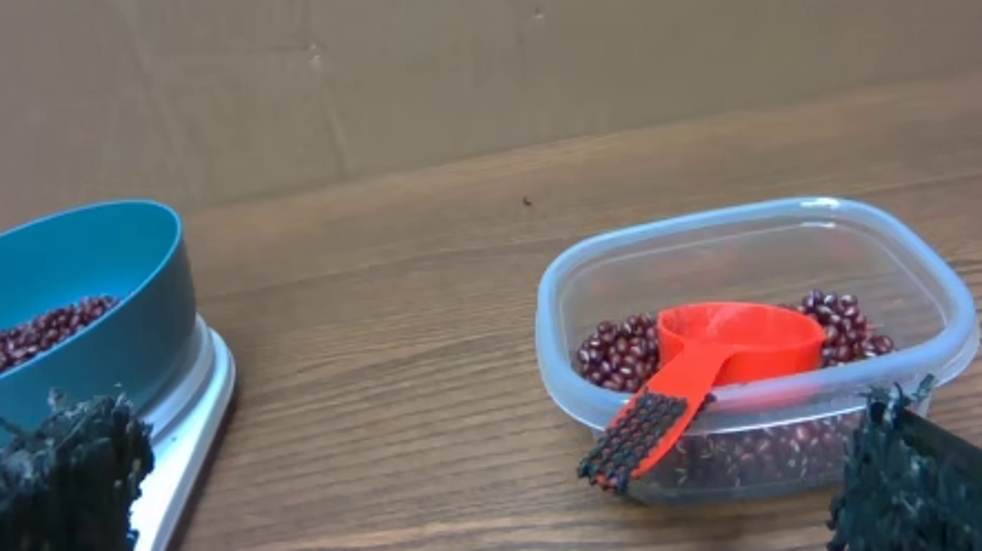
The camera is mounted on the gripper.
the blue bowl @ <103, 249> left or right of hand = left
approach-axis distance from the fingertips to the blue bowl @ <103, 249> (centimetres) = 29
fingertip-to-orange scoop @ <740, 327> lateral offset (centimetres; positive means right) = 10
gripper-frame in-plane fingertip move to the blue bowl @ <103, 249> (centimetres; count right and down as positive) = -24, 15
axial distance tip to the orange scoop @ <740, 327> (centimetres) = 18
